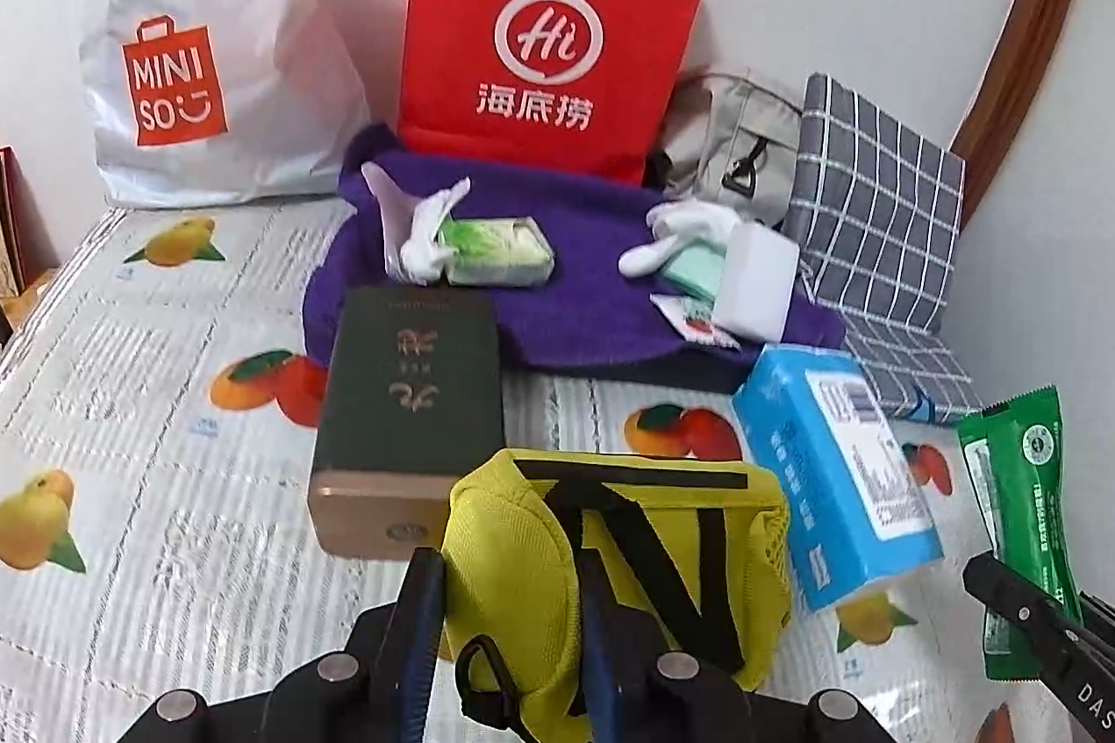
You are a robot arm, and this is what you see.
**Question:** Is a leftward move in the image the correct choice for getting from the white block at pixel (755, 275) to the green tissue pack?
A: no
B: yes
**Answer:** B

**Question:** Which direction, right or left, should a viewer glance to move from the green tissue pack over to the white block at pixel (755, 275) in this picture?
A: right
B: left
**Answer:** A

